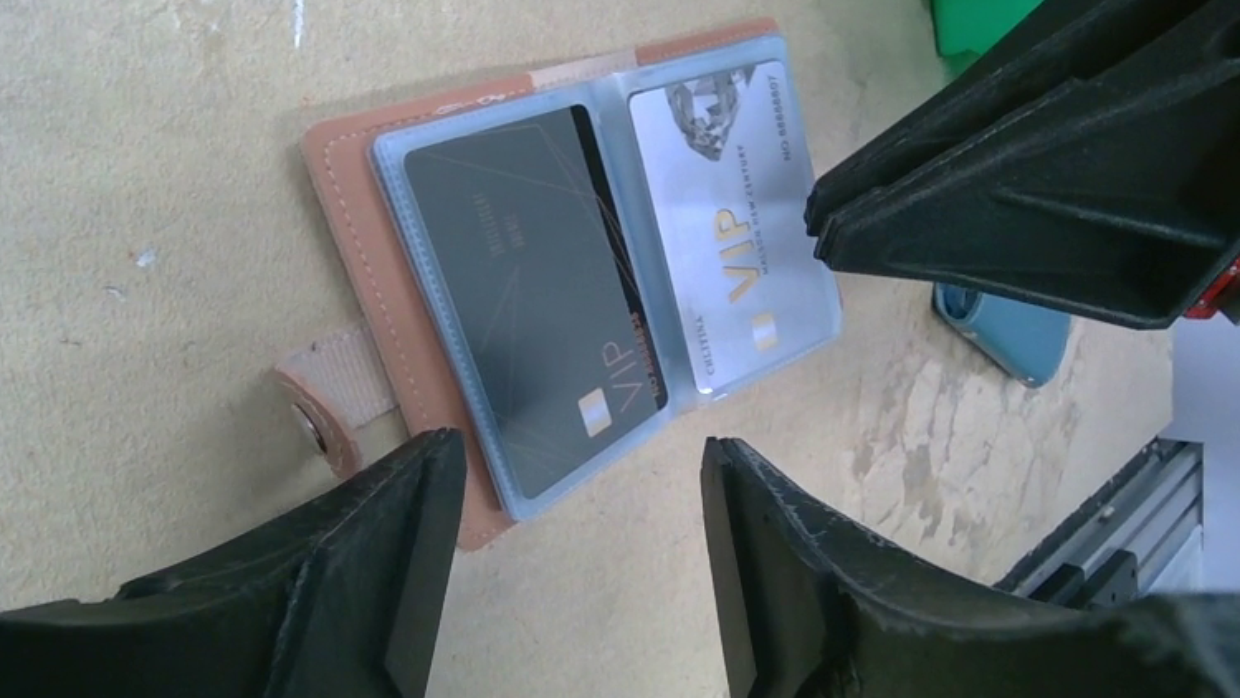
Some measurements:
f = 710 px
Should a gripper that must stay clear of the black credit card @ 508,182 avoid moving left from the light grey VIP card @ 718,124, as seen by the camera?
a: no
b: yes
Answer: b: yes
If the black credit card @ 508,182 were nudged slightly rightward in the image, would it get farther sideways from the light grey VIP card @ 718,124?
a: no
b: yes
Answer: a: no
